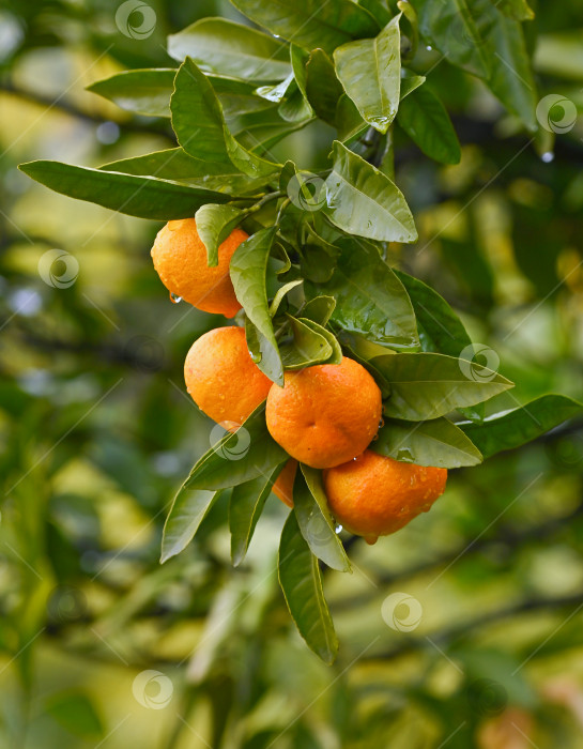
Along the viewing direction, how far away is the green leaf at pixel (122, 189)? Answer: 56.5 cm
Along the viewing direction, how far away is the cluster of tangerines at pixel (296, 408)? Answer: 57.6 cm
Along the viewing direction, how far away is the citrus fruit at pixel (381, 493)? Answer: 59.9 cm
